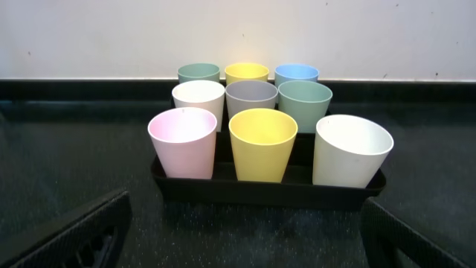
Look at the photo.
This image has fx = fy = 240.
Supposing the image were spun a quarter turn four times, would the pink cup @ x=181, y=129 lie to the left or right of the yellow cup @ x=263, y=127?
Left
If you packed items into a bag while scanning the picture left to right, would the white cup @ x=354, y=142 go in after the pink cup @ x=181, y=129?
Yes
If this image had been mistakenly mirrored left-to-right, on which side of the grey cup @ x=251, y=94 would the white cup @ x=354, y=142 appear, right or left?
Left
